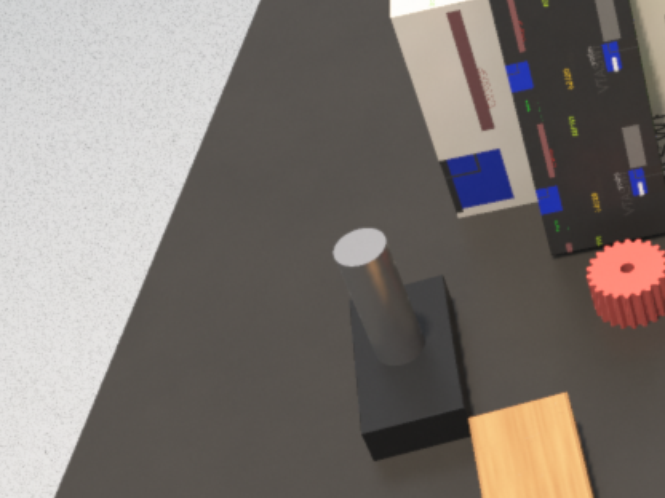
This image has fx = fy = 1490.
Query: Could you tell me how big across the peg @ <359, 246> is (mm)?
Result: 21 millimeters.
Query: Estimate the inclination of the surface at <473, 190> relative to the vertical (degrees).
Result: 0°.
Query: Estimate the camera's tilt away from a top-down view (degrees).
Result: 51°.
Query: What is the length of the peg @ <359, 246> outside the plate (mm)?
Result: 58 millimeters.
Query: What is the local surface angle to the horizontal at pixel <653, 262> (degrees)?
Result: 0°.
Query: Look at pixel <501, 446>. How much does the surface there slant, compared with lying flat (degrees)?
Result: 0°.
